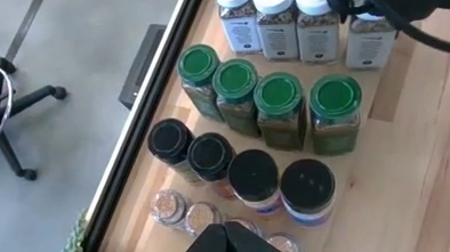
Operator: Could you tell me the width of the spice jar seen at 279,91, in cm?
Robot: roughly 4.2 cm
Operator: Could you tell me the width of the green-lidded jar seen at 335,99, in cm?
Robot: roughly 4.1 cm
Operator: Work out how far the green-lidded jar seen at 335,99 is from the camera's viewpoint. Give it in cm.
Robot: Somewhere near 32.5 cm.
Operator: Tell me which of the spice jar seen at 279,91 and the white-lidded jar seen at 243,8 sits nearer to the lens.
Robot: That's the spice jar.
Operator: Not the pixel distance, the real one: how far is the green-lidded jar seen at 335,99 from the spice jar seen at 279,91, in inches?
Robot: Just about 2.0 in.
